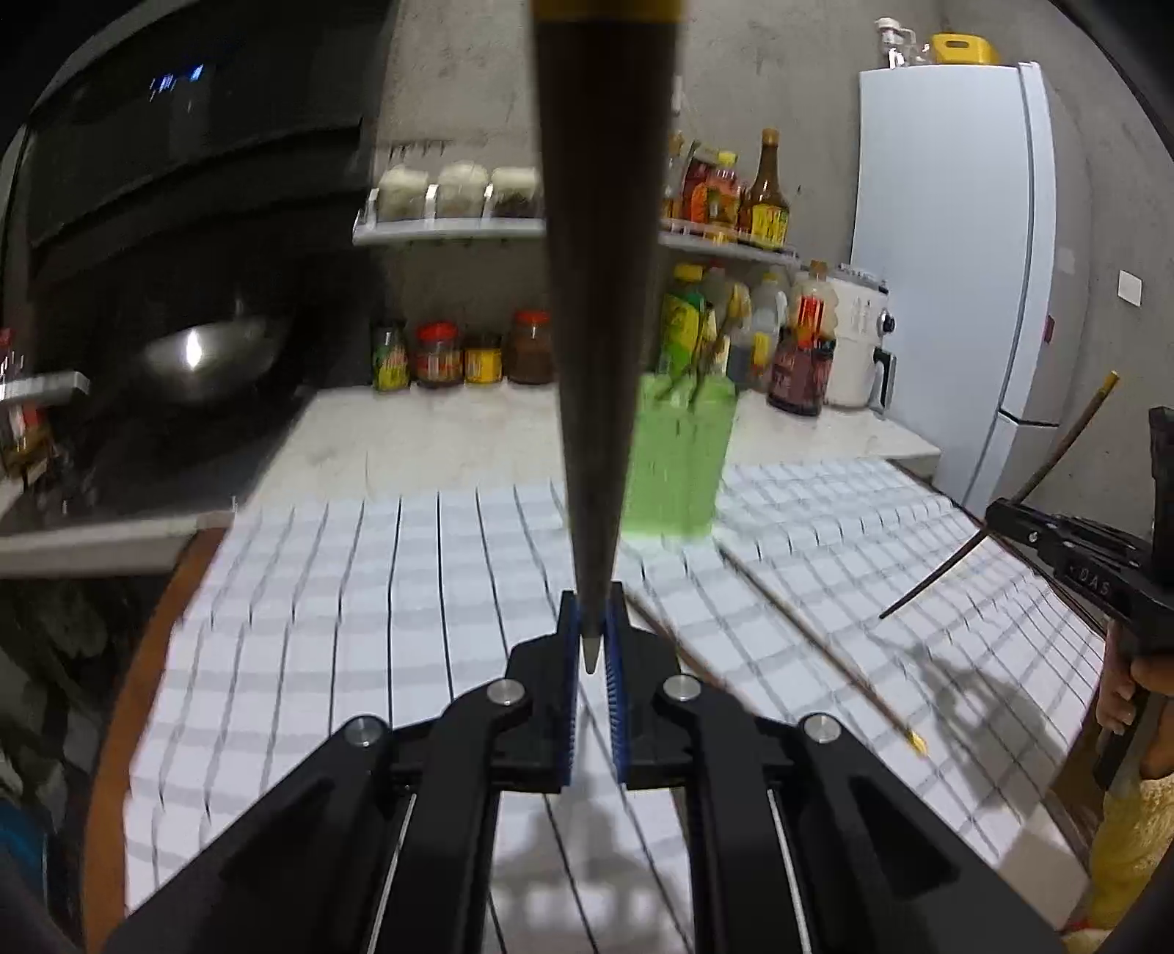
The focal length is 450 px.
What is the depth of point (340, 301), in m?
0.648
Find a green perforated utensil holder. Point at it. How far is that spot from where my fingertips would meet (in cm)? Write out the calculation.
Where the fingertips would meet: at (584, 612), depth ~ 13.1 cm
Green perforated utensil holder: at (679, 442), depth ~ 36.7 cm
Ahead = object depth - fingertip depth = 36.7 - 13.1 = 23.6 cm
Right of the fingertips ~ 7.7 cm
Down from the fingertips ~ -7.8 cm
Total distance = sqrt(ahead**2 + right**2 + down**2) = sqrt(23.6**2 + 7.7**2 + (-7.8)**2) = 26.0 cm
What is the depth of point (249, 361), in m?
0.473
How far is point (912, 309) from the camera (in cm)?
74.0
